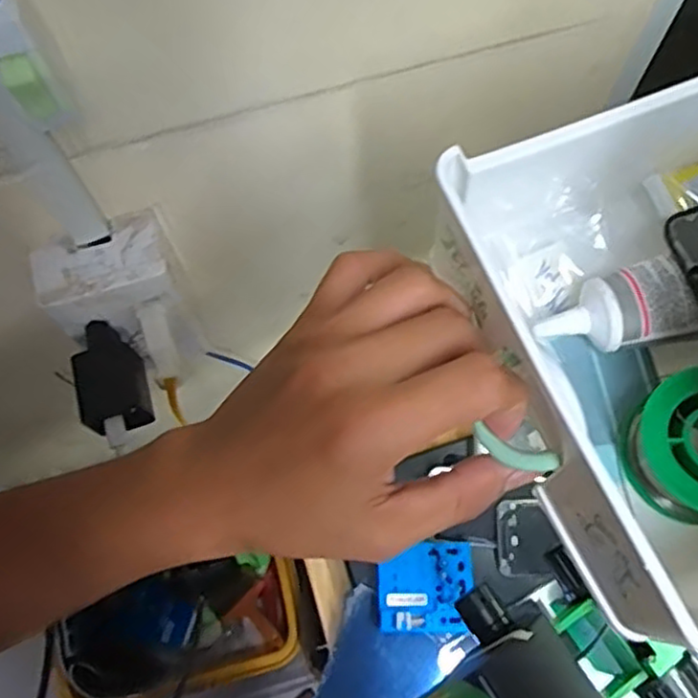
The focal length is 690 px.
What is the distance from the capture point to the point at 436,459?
0.70 m

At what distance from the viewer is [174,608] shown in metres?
1.09

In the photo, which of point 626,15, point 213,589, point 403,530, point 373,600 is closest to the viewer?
point 403,530

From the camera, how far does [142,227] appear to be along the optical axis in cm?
37.7

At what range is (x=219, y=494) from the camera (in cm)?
24.9

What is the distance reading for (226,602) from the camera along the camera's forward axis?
1.10 m

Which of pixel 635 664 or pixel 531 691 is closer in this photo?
pixel 531 691

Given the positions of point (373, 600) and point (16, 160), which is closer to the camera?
point (16, 160)

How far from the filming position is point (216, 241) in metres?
0.43

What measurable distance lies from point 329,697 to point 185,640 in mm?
485

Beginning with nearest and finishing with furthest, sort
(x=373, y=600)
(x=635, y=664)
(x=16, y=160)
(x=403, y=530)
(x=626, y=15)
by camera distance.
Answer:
(x=403, y=530)
(x=16, y=160)
(x=626, y=15)
(x=635, y=664)
(x=373, y=600)

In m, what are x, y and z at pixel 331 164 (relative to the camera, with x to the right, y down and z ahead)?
(-0.010, -0.108, 0.401)

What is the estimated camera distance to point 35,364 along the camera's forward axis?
499 mm

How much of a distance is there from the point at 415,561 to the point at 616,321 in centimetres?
46.0

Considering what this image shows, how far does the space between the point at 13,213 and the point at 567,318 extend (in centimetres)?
27.3

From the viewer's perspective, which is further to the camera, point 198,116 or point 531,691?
point 531,691

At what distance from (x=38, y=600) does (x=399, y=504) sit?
0.17 metres

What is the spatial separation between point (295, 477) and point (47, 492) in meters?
0.14

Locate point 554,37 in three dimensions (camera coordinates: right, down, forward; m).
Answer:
(0.107, -0.162, 0.356)

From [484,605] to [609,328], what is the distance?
28.5cm

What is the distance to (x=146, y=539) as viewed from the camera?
26.9 centimetres

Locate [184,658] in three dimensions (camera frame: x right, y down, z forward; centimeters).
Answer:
(-25.0, 46.9, 107.4)

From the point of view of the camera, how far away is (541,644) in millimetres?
452
